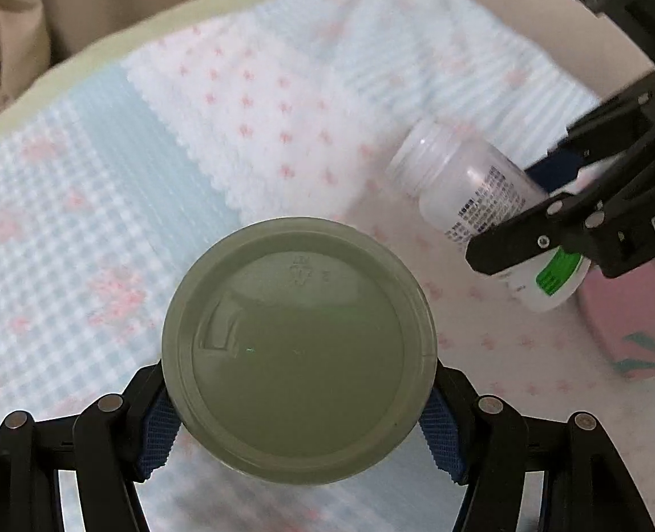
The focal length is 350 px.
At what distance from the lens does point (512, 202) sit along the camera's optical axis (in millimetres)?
140

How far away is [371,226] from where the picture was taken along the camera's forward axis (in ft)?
0.880

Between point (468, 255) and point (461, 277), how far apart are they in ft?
0.401

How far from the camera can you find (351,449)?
0.263 ft

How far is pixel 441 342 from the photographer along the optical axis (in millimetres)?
242

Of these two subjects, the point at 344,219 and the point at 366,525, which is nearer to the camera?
the point at 366,525

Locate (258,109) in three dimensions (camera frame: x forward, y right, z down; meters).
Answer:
(0.302, -0.064, -0.148)

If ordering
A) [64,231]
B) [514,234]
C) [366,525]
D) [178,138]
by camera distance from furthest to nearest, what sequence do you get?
[178,138], [64,231], [366,525], [514,234]

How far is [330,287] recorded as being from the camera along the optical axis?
0.088 m

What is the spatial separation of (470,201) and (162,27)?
45.7 centimetres

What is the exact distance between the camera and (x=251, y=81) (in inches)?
12.44

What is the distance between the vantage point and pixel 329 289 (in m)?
0.088

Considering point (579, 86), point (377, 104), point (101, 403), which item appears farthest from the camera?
point (579, 86)

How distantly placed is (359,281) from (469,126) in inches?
12.42

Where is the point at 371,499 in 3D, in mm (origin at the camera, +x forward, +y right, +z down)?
(192, 31, 154)

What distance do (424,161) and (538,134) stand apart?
0.306 m

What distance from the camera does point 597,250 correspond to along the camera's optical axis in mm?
85

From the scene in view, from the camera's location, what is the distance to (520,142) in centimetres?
33.1

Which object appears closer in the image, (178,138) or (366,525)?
(366,525)

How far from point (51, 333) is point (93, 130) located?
20.2cm

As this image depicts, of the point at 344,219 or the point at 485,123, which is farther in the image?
the point at 485,123

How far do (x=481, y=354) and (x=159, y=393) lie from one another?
0.229m

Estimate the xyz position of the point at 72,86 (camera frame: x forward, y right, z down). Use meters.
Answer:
(0.291, -0.300, -0.210)
